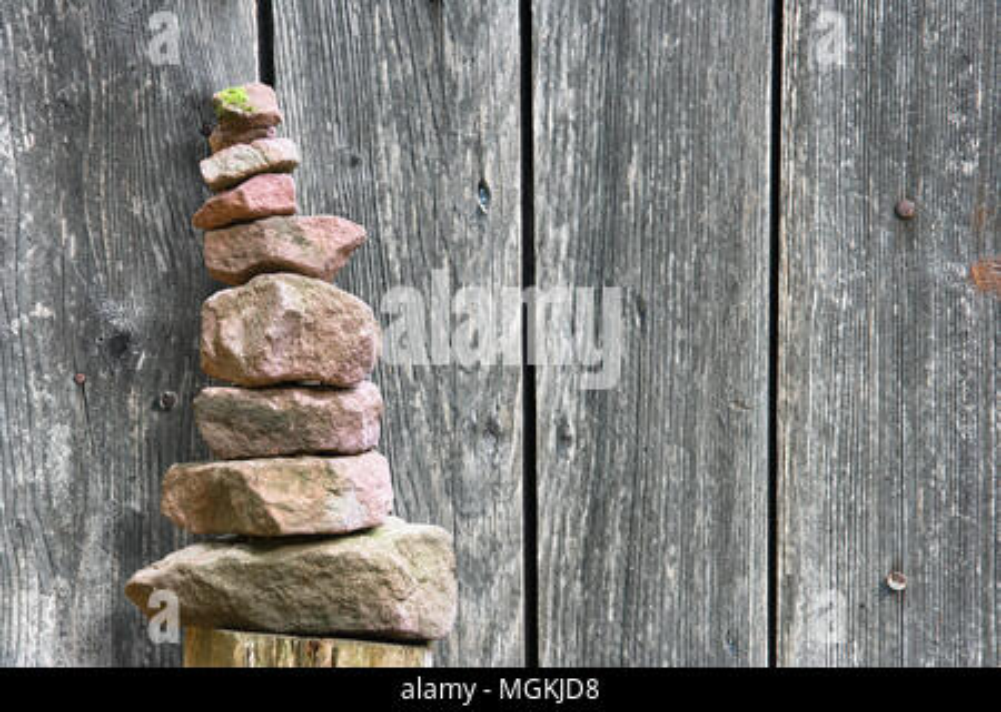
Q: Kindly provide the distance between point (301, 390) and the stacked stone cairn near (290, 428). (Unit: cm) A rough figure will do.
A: 3cm
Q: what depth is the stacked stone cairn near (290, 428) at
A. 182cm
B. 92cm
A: B
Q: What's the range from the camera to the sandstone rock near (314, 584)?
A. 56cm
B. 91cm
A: B
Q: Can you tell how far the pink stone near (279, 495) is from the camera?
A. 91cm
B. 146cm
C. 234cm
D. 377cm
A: A
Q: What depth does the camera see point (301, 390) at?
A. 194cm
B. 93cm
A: B
